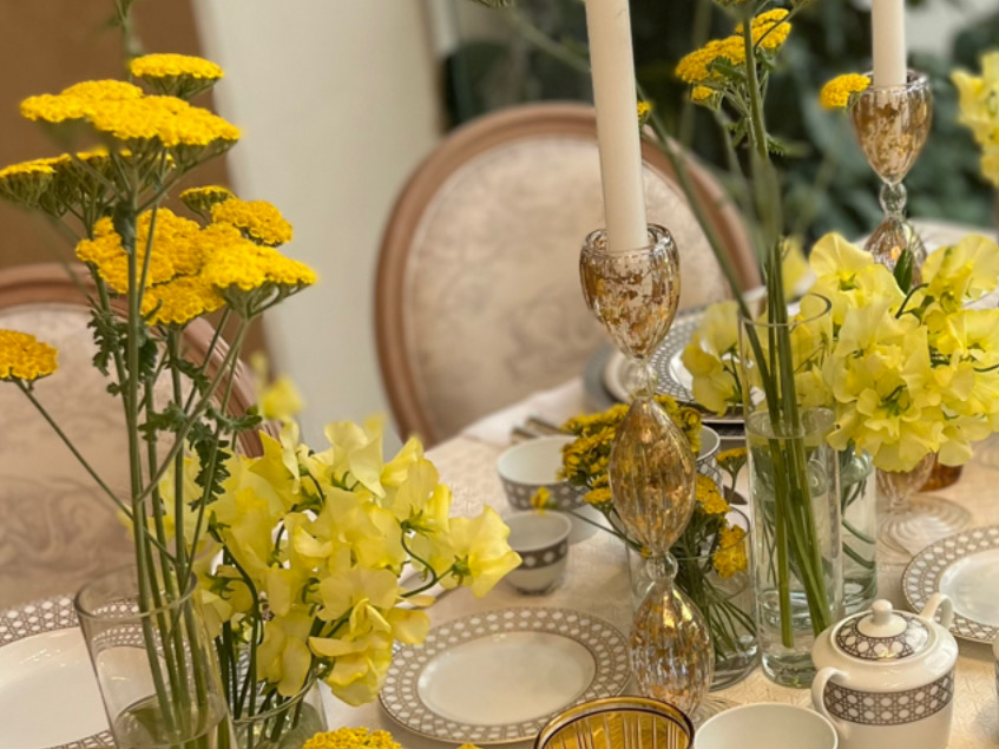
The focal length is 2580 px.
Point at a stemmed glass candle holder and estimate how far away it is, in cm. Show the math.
Position in the image: (649, 461)
Edge pixels: (600, 231), (678, 707)
Span in the image = sqrt((678 - 600)**2 + (707 - 231)**2) = 482 px
Physical span ~ 27.6 cm
Depth = focal length * physical span / span in the image = 2580 * 27.6 / 482 = 147.7 cm
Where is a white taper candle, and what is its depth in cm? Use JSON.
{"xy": [615, 84], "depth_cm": 139.9}
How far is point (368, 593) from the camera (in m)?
1.30
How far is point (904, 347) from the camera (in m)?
1.47
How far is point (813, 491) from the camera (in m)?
1.53
